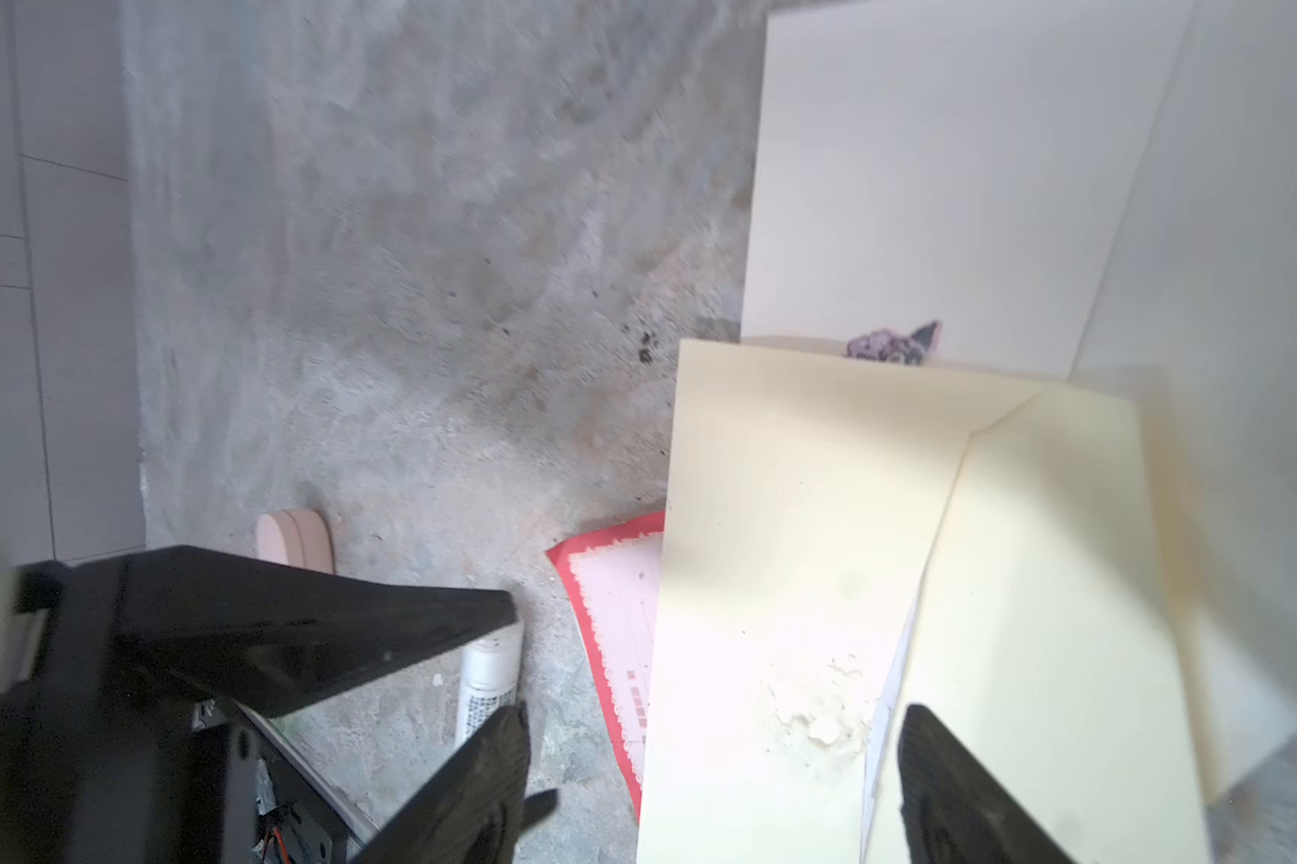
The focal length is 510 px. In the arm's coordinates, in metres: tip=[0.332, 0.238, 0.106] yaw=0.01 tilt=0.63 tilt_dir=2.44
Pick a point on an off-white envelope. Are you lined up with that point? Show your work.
Off-white envelope: pixel (943, 153)
Where the gripper would land if lowered vertically: (822, 587)
Error right in the image ≈ 0.034 m
Error up in the image ≈ 0.123 m
Image right, in the arm's axes = (cos(yaw), sin(yaw)) = (cos(0.01), sin(0.01)) = (1.000, 0.010)
Image up, in the arm's axes = (-sin(yaw), cos(yaw)) = (-0.010, 1.000)
Move = error right × image right + error up × image up = 0.034 × (1.000, 0.010) + 0.123 × (-0.010, 1.000) = (0.033, 0.123) m
New position = tip + move = (0.332, 0.238) + (0.033, 0.123) = (0.365, 0.361) m
Length of the move = √(0.033² + 0.123²) = 0.127 m
Lined up (within 0.02 m)? 0.127 ≥ 0.02, so no
